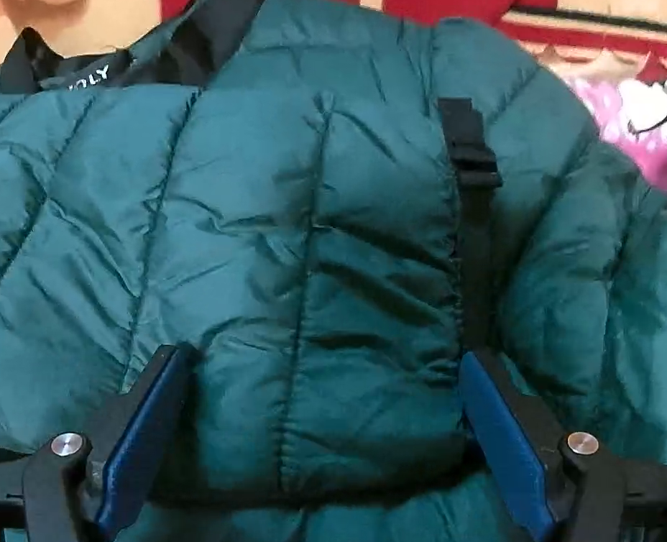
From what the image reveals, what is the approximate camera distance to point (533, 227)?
138 mm

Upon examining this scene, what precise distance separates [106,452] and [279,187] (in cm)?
9.1

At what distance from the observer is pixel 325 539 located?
0.325ft

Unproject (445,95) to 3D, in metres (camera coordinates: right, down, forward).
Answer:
(0.045, -0.069, 0.163)

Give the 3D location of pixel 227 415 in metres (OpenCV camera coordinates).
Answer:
(-0.026, 0.036, 0.105)

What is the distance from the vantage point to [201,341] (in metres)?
0.11

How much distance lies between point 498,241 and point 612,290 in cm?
4.1

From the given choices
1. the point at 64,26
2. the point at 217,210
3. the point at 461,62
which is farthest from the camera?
the point at 64,26

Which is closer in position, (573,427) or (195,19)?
(573,427)

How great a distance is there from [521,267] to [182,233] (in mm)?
105

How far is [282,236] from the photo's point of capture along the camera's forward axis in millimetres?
128

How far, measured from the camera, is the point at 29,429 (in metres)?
0.09

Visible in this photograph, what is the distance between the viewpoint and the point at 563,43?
206mm

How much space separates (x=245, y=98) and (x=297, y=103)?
0.02 metres

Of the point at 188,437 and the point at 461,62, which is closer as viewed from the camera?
the point at 188,437

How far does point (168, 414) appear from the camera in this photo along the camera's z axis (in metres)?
0.10

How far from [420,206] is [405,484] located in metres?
0.08

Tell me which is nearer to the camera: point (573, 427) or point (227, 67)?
point (573, 427)

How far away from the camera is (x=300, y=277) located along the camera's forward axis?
12.2 cm

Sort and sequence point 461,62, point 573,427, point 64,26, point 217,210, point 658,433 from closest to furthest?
point 658,433
point 573,427
point 217,210
point 461,62
point 64,26

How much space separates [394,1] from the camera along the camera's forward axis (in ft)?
0.67

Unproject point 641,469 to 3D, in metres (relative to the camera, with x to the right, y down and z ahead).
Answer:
(0.063, 0.042, 0.068)

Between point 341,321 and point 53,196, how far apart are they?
0.11 meters
